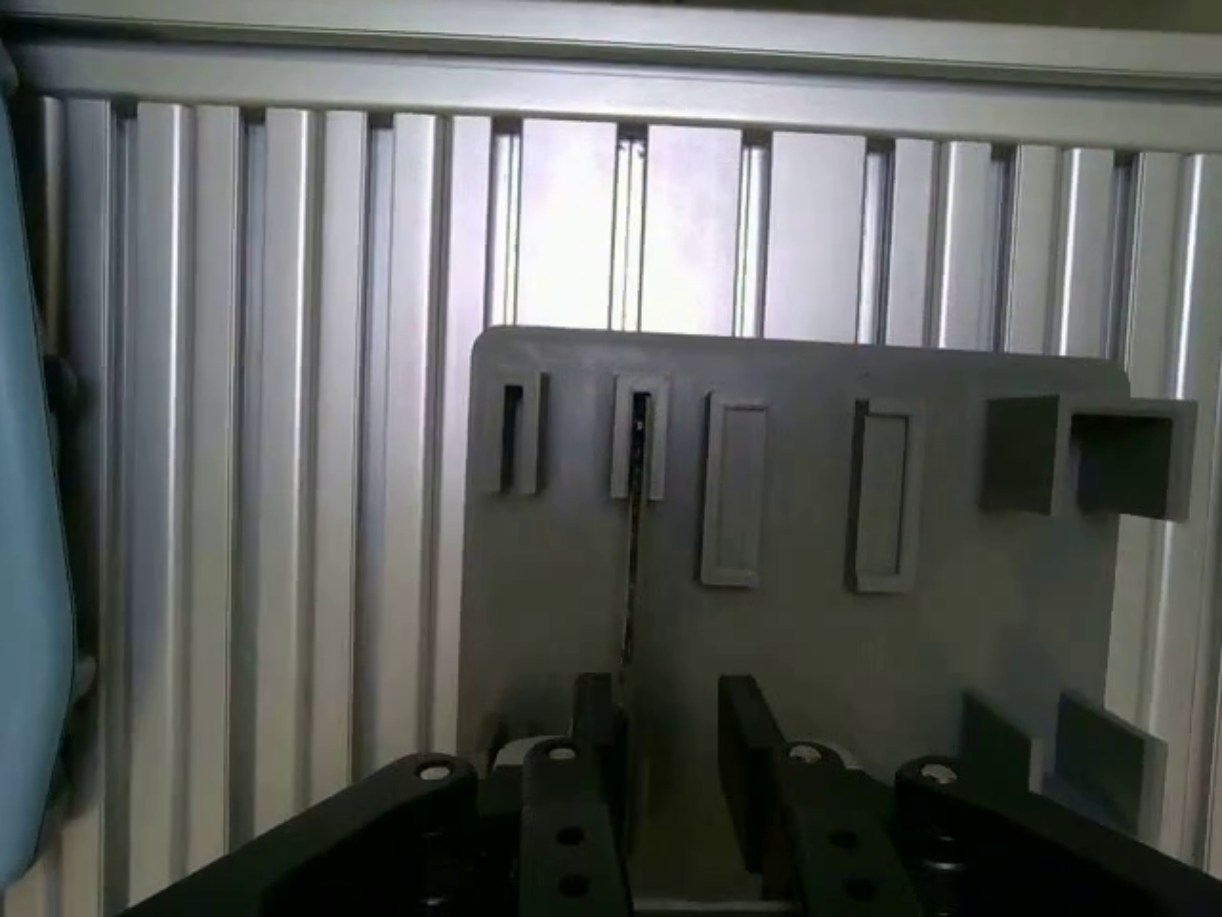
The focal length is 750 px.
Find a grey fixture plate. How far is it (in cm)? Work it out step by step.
Position in the image: (951, 597)
Endpoints: (462, 604), (1108, 638)
Size in pixels = √((1108 - 462)² + (638 - 604)²) = 647 px
Physical size ≈ 20.8 cm
Depth = focal length × physical size / size in pixels = 750 × 20.8 / 647 = 24.1 cm
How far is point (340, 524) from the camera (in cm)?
24.0
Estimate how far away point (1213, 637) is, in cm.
24.7
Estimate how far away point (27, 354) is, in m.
0.202
